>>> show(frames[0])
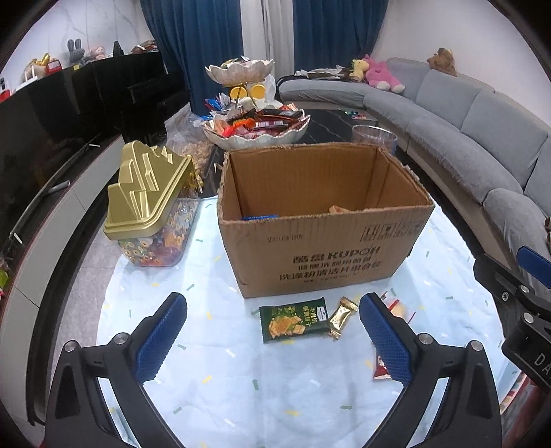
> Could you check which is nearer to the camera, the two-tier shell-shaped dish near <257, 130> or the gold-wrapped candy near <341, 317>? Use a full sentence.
Looking at the two-tier shell-shaped dish near <257, 130> and the gold-wrapped candy near <341, 317>, the camera sits closer to the gold-wrapped candy.
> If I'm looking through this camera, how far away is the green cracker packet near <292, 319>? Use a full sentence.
Measured from the camera, the green cracker packet near <292, 319> is 25.2 cm away.
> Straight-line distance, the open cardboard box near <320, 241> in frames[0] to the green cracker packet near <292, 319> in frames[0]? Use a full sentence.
A straight line from the open cardboard box near <320, 241> in frames[0] to the green cracker packet near <292, 319> in frames[0] would be 11.3 cm long.
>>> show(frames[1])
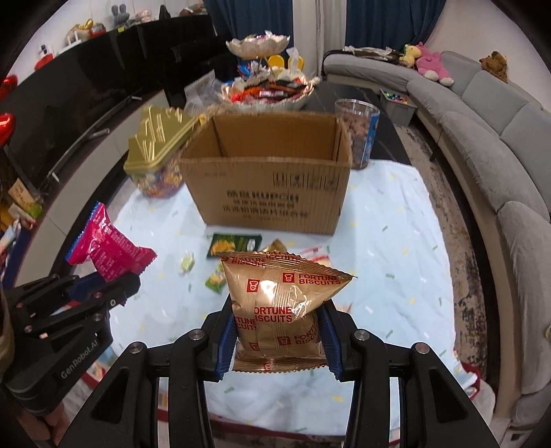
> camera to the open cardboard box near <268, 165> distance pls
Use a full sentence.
The depth of the open cardboard box near <268, 165> is 24.2 cm.
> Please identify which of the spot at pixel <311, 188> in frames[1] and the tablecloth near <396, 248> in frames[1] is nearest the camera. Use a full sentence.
Of the tablecloth near <396, 248> in frames[1] and the spot at pixel <311, 188> in frames[1], the one nearer the lens is the spot at pixel <311, 188> in frames[1].
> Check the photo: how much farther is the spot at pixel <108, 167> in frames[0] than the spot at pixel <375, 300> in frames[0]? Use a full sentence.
The front-to-back separation from the spot at pixel <375, 300> in frames[0] back to the spot at pixel <108, 167> in frames[0] is 97.3 cm.
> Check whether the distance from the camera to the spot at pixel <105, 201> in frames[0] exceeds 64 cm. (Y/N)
Y
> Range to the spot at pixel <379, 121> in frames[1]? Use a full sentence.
Relative to the camera, the spot at pixel <379, 121> in frames[1] sits at a depth of 59.6 cm.
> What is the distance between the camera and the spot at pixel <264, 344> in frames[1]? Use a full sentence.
The distance between the lens and the spot at pixel <264, 344> in frames[1] is 9.7 cm.
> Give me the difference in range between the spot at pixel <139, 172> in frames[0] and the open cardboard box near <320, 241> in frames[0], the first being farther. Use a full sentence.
With the open cardboard box near <320, 241> in frames[0] set to zero depth, the spot at pixel <139, 172> in frames[0] sits at 6.6 cm.
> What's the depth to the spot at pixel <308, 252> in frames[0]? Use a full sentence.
The camera depth at the spot at pixel <308, 252> in frames[0] is 21.3 cm.
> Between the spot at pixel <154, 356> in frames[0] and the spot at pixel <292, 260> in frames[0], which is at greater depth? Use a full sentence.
Of the spot at pixel <154, 356> in frames[0] and the spot at pixel <292, 260> in frames[0], the more distant from the viewpoint is the spot at pixel <292, 260> in frames[0].
